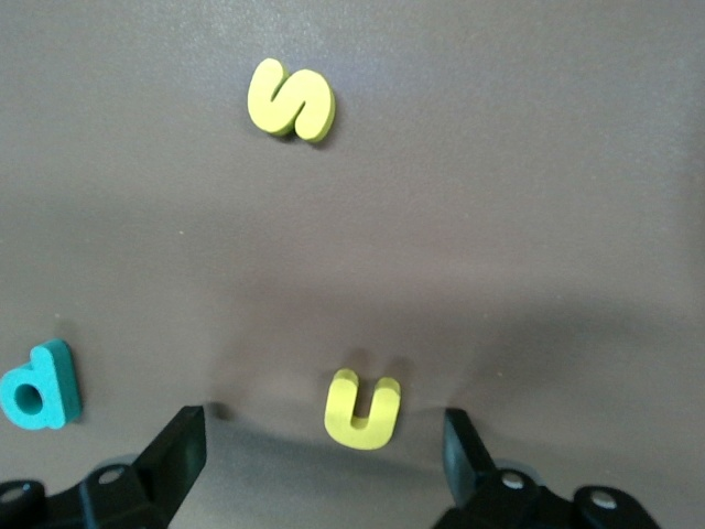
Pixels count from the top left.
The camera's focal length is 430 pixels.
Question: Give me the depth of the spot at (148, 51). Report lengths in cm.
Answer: 13.2 centimetres.

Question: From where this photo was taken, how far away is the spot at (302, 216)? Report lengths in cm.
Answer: 13.7 centimetres.

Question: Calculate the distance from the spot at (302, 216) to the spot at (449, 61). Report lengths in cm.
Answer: 6.4 centimetres.

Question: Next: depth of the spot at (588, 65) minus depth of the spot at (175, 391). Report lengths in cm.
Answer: -3.5 centimetres.

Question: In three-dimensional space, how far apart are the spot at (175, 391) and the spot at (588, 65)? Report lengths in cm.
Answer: 17.1 centimetres.

